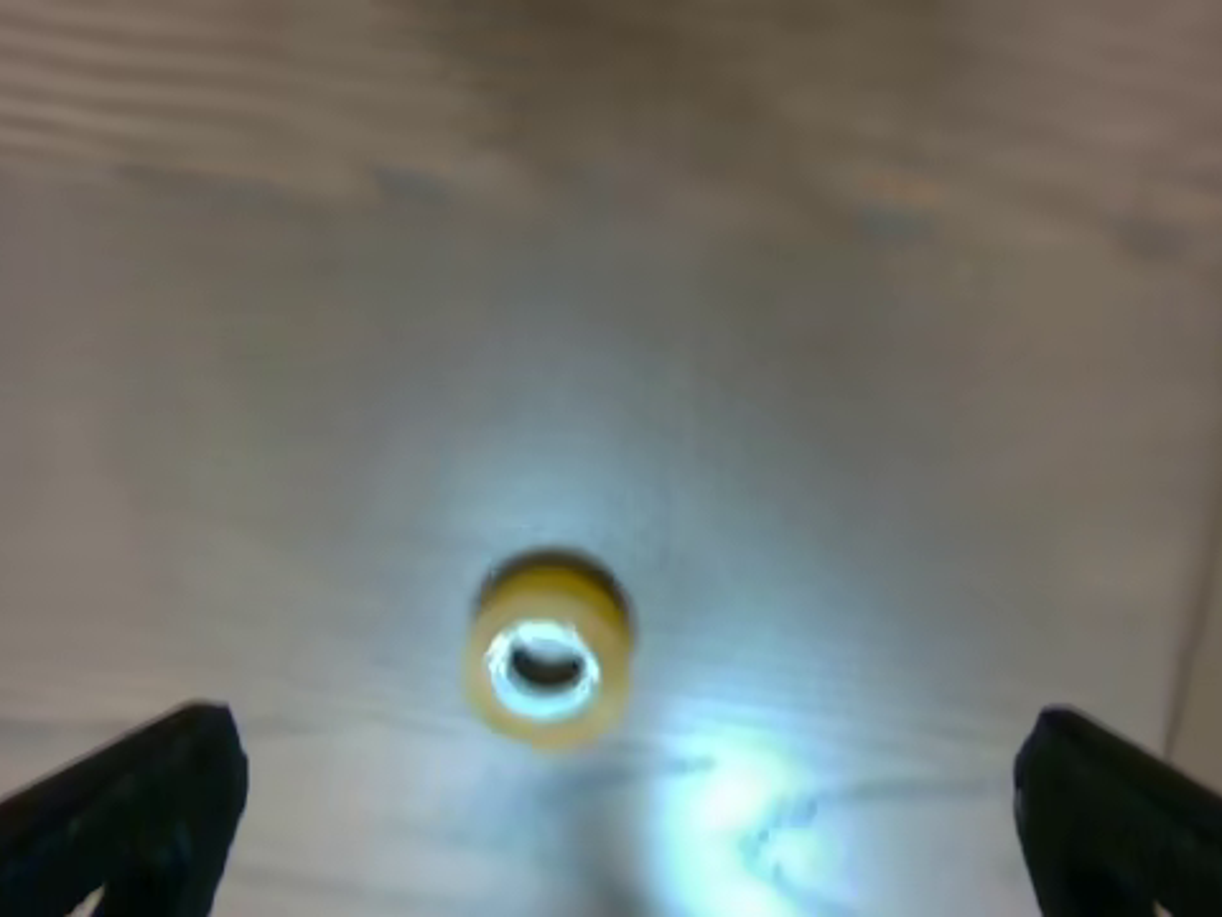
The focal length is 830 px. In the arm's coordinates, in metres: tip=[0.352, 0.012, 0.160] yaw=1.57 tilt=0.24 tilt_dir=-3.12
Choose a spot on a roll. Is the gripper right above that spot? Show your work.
Roll: at (551, 653)
Spot straight below the gripper: (620, 454)
Offset right in the picture ≈ -0.022 m
Offset up in the picture ≈ -0.066 m
Picture right, in the arm's axes = (cos(yaw), sin(yaw)) = (cos(1.57), sin(1.57)) = (0.001, 1.000)
Picture up, in the arm's axes = (-sin(yaw), cos(yaw)) = (-1.000, 0.001)
Move = offset right × picture right + offset up × picture up = -0.022 × (0.001, 1.000) + (-0.066) × (-1.000, 0.001) = (0.066, -0.022) m
Target = tip + move = (0.352, 0.012) + (0.066, -0.022) = (0.418, -0.010) m
Length of the move = √(0.066² + (-0.022)²) = 0.070 m
Lined up (within 0.02 m)? 0.070 ≥ 0.02, so no
